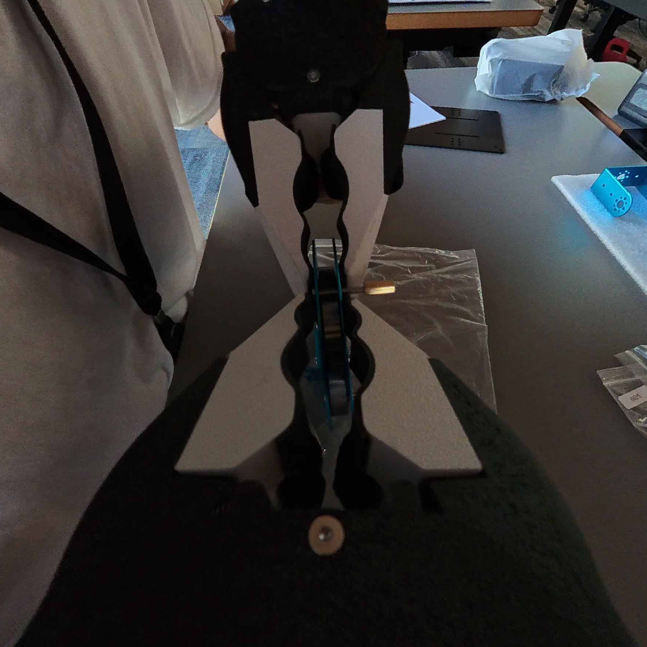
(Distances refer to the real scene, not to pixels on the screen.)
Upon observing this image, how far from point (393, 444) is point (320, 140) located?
0.172 meters

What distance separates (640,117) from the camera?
447 millimetres

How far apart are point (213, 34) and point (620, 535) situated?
19.80 inches

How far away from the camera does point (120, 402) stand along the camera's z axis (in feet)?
0.620

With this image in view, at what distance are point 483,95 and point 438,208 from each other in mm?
348

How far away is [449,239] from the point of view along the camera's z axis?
1.076ft

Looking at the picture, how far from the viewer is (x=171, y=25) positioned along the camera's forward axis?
0.815ft

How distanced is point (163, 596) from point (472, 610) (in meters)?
0.044

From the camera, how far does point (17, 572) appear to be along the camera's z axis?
13.5 centimetres

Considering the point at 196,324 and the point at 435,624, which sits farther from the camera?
the point at 196,324

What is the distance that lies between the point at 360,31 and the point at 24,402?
22.9 centimetres

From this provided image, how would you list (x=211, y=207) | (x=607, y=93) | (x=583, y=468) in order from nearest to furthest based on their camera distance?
(x=583, y=468) → (x=607, y=93) → (x=211, y=207)

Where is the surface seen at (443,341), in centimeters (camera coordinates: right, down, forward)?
(10.6, 1.6, 25.6)

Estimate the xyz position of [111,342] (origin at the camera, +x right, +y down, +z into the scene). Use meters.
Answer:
(-0.130, 0.012, 0.186)

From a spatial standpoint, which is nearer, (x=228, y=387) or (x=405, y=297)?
(x=228, y=387)

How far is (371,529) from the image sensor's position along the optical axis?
0.161 ft

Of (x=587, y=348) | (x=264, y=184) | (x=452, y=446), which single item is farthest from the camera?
(x=587, y=348)

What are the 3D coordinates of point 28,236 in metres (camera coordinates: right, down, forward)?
(-0.130, -0.038, 0.136)

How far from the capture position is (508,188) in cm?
37.7

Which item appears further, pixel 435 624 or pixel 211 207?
pixel 211 207

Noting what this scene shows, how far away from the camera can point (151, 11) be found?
23.7 cm

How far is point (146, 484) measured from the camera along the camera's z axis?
0.061 meters

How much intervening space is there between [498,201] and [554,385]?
0.798ft
